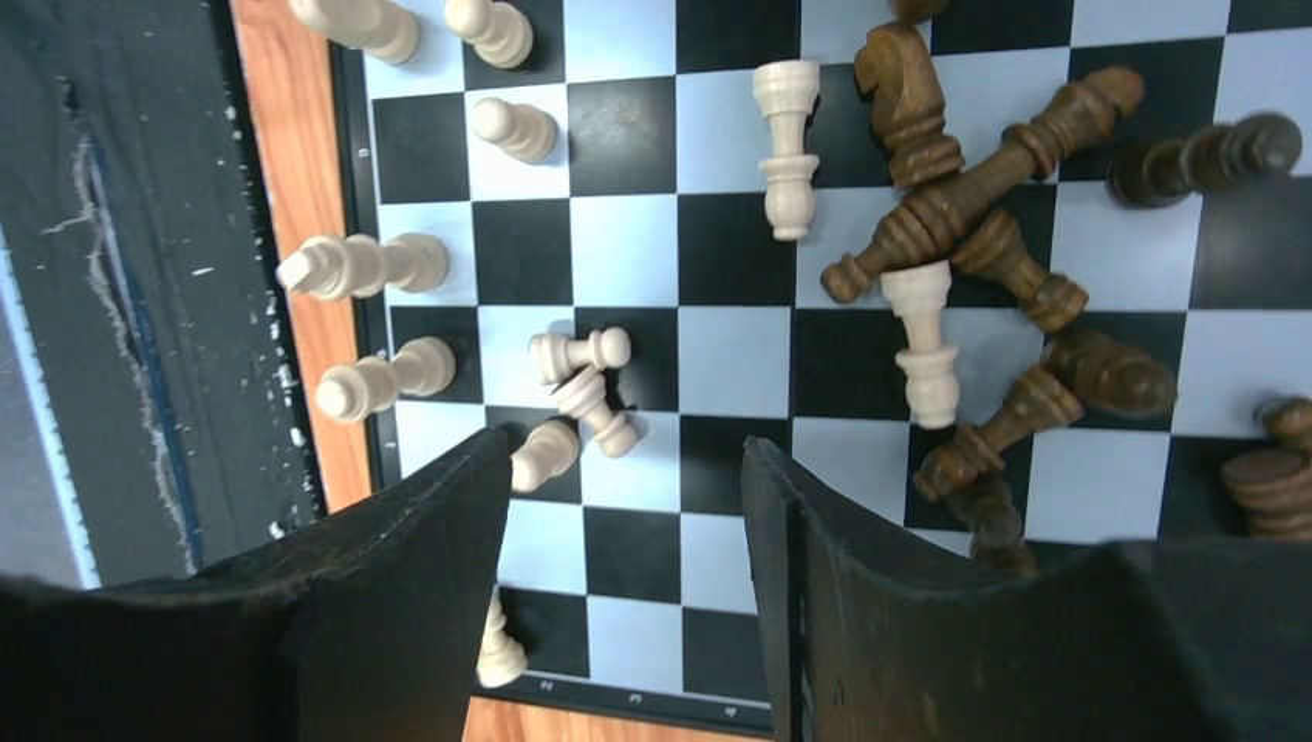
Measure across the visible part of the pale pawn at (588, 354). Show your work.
Real size ~ 2.8 cm
Endpoints: (531, 359), (630, 351)
Apparent size = sqrt((630 - 531)**2 + (359 - 351)**2) = 99 px
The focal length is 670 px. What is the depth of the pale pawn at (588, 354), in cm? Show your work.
Depth = focal length * real size / apparent size = 670 * 2.8 / 99 = 18.9 cm
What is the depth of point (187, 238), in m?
0.248
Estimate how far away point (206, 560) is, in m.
0.275
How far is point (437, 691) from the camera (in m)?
0.100
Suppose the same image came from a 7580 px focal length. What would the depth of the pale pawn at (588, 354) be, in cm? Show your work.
Depth = focal length * real size / apparent size = 7580 * 2.8 / 99 = 214.4 cm
